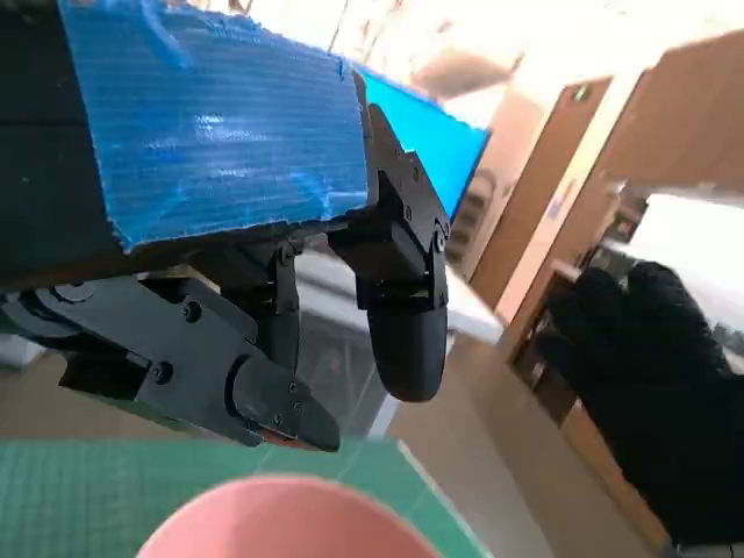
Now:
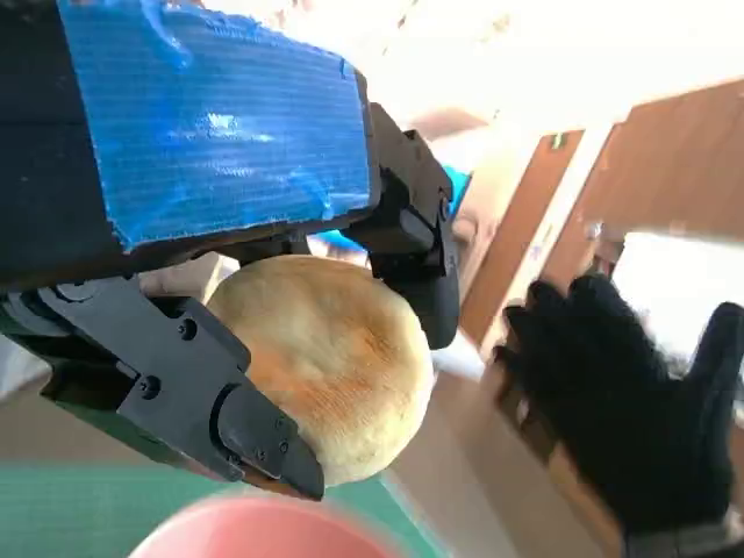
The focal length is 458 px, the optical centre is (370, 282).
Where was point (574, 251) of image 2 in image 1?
[595, 211]
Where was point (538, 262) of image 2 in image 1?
[557, 221]
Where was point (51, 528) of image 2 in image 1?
[79, 501]
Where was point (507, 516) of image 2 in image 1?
[521, 473]
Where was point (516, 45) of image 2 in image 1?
out of view
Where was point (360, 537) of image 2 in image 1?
[378, 514]
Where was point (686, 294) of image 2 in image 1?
[711, 253]
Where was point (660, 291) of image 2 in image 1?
[684, 250]
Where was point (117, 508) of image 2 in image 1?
[141, 481]
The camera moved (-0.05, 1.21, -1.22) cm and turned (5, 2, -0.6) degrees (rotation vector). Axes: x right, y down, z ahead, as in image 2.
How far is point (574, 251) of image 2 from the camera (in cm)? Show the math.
In image 1: (595, 211)
Lens distortion: small
Corrected for the turn = (595, 211) rotated by (-5, -2, 0.6) degrees = (574, 255)
Parallax in y = 255 - 251 = 4 px, too small to triangulate
Depth by eye ≈ 299.6 cm
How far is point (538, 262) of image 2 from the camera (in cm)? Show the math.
In image 1: (557, 221)
Lens distortion: small
Corrected for the turn = (557, 221) rotated by (-5, -2, 0.6) degrees = (538, 264)
Parallax in y = 264 - 262 = 2 px, too small to triangulate
Depth by eye ≈ 335.2 cm
